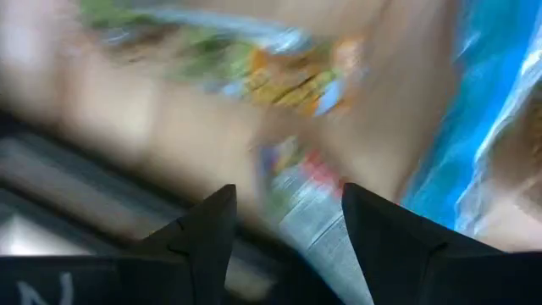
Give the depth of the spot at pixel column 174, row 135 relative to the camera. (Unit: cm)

13.2 centimetres

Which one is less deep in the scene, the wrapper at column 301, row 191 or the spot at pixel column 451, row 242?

the spot at pixel column 451, row 242

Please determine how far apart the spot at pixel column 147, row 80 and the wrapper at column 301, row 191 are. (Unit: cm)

8.8 centimetres

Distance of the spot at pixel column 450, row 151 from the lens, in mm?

110 millimetres

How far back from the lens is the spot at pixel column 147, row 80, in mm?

124 millimetres

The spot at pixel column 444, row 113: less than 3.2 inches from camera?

no

